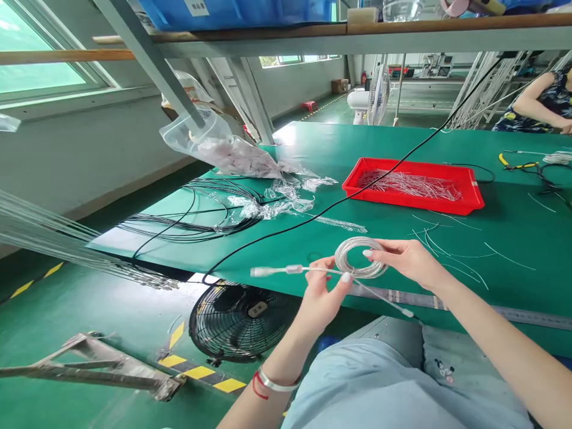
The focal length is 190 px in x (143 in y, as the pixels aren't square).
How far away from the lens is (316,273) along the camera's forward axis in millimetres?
288

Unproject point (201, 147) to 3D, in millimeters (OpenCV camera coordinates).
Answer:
(-232, -258, 647)

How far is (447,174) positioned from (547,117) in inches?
26.46

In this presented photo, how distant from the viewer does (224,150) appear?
0.64 meters

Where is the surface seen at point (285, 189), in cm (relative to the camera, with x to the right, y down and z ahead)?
(0.6, -10.6, 64.0)

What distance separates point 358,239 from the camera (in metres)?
0.27

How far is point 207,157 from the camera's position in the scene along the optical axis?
0.64 m

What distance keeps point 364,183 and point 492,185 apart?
0.44 meters

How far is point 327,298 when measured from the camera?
24.2 cm

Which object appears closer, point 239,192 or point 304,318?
point 304,318

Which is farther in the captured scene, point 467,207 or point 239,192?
point 239,192

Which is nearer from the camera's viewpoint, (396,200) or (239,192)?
(396,200)

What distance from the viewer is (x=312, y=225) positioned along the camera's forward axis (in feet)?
1.62

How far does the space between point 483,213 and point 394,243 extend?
41.6 centimetres

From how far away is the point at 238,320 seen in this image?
81.7cm

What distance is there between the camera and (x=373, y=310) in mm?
309

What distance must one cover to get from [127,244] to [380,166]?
767 mm

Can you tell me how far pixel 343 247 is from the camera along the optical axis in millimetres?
269

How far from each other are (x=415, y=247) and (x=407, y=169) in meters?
0.52

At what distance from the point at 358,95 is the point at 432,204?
1148mm

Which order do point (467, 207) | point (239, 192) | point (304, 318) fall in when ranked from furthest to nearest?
point (239, 192) > point (467, 207) > point (304, 318)

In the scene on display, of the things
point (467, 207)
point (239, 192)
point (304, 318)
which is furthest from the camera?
point (239, 192)

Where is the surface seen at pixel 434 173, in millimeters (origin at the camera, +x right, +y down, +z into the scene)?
(505, -187, 549)
